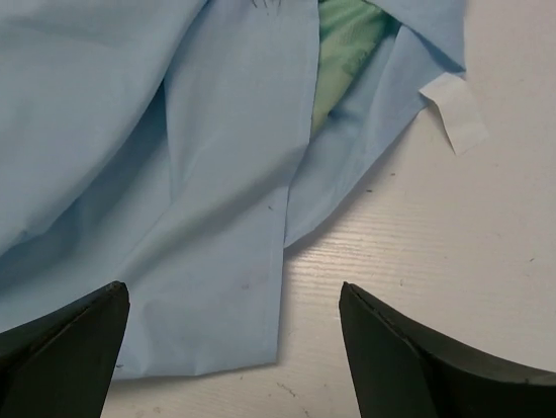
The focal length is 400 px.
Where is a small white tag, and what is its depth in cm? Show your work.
Pixel: (457, 111)
Endpoints: (437, 77), (476, 144)
Span in pixels = √((476 − 437)² + (144 − 77)²) = 78 px
True span ≈ 6.1 cm
Distance from the camera = focal length × true span ÷ span in pixels = 400 × 6.1 ÷ 78 = 31.3 cm
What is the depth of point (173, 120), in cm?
30.9
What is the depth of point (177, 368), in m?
0.279
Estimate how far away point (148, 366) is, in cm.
26.6
